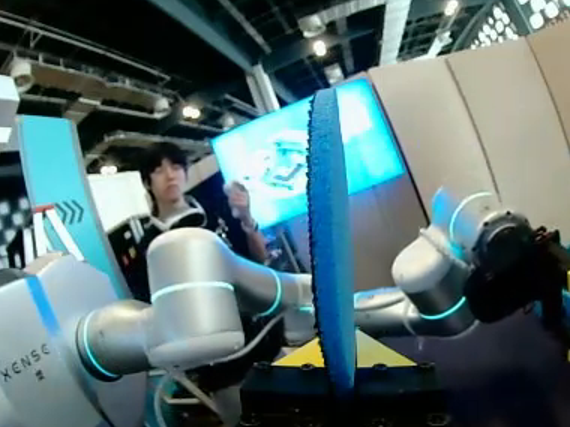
Depth to the point at [548, 200], please. Measure in meters. Number only.
1.80
Depth to the point at [131, 62], please. Measure in meters. Number only.
4.57
Depth to the point at [468, 150], please. Measure in meters. Number only.
1.89
Depth to the point at [231, 105], please. Measure in meters. Number only.
6.73
Depth to the point at [134, 69], please. Measure in meters. Number only.
4.86
